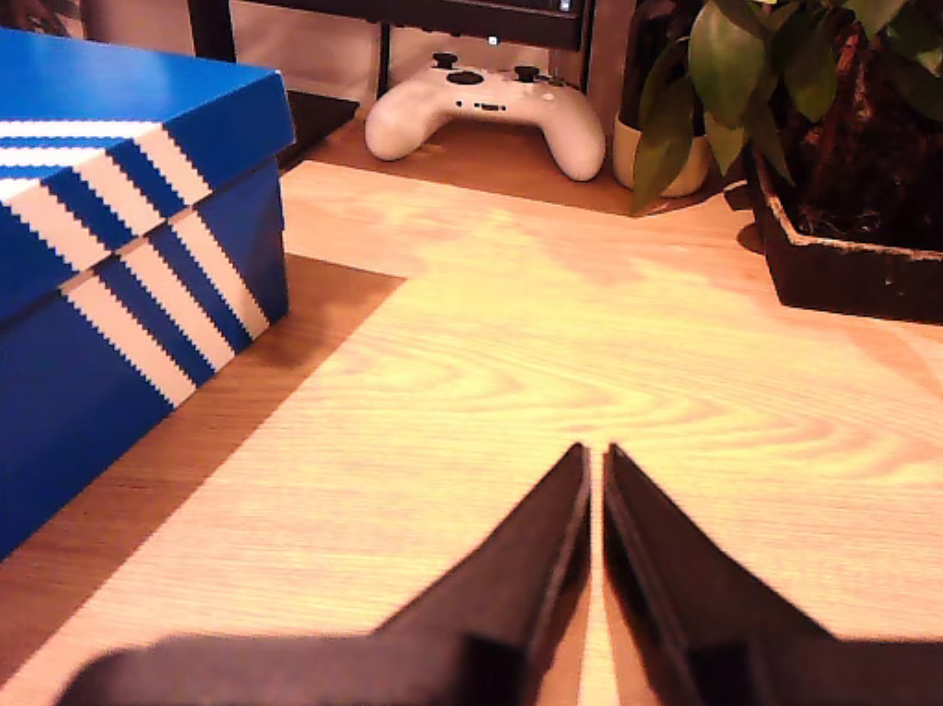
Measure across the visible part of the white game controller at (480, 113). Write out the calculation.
Physical size ≈ 14.9 cm
Opposite edges: (377, 103), (599, 126)
Size in the image = √((599 - 377)² + (126 - 103)²) = 223 px
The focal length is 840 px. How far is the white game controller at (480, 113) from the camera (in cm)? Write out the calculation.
Distance = focal length × physical size / size in the image = 840 × 14.9 / 223 = 56.1 cm
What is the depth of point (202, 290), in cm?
33.0
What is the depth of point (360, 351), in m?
0.379
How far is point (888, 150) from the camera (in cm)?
48.3
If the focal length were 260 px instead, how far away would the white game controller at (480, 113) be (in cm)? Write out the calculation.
Distance = focal length × physical size / size in the image = 260 × 14.9 / 223 = 17.4 cm
